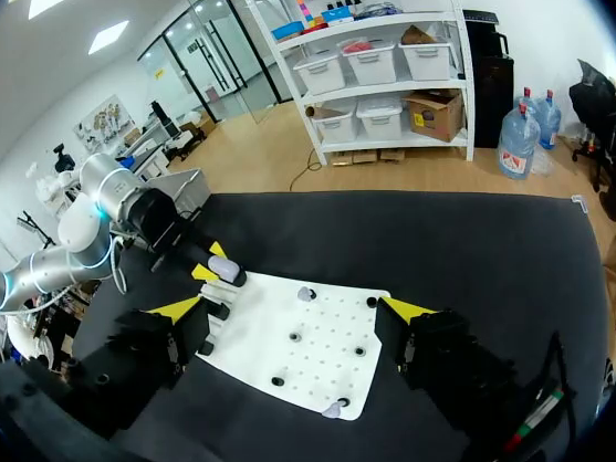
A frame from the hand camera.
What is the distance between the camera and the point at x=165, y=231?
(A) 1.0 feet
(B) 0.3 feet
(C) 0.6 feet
(A) 1.0 feet
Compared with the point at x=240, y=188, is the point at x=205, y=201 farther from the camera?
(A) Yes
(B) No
(B) No
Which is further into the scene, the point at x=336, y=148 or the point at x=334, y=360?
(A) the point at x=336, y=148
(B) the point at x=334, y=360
(A) the point at x=336, y=148
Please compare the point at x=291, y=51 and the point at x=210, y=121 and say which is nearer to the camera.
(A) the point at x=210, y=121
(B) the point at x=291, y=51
(B) the point at x=291, y=51
